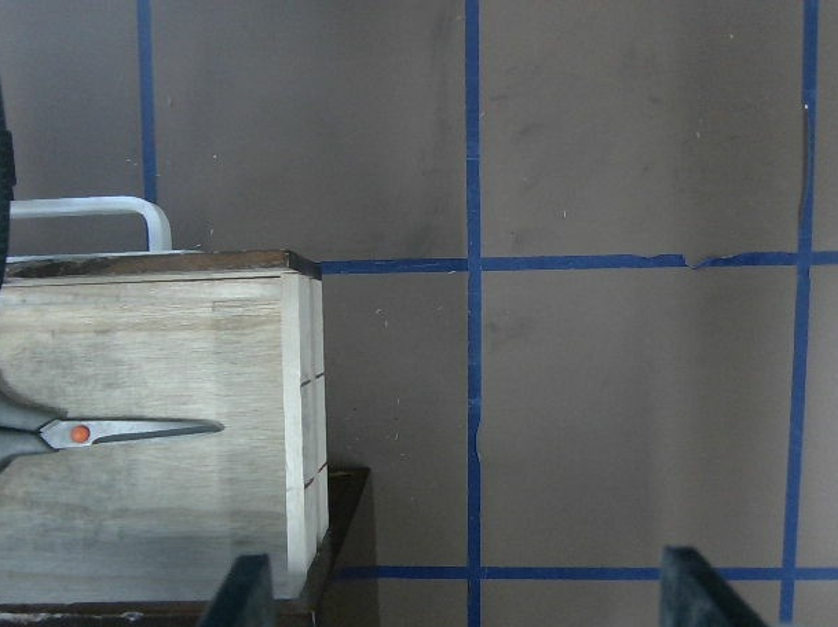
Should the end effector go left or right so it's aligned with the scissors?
Left.
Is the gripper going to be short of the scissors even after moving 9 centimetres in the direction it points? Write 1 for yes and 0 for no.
1
